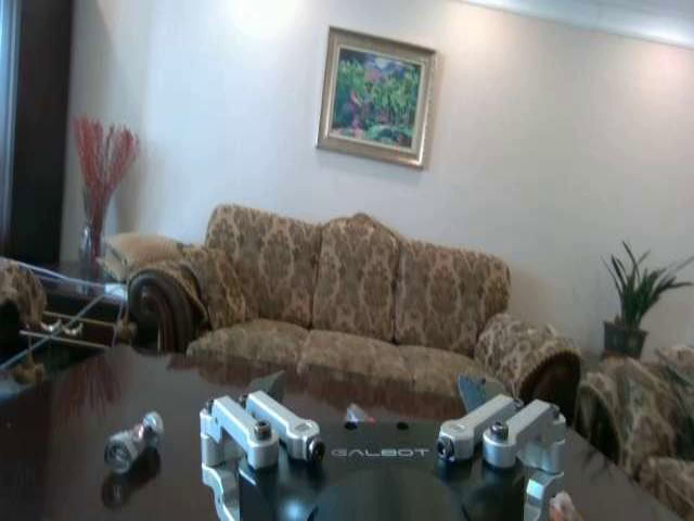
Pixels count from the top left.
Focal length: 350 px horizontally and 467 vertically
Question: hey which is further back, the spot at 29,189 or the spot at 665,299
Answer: The spot at 665,299.

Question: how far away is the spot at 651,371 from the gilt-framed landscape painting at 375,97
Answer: 2.04 meters.

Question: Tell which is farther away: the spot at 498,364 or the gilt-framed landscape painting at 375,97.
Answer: The gilt-framed landscape painting at 375,97.

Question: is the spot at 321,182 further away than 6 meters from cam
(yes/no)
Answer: No.

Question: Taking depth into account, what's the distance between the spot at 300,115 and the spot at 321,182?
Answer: 0.40 meters.

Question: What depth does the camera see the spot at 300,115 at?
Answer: 2.63 meters.

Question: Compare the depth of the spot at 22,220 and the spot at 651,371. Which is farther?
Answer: The spot at 22,220.

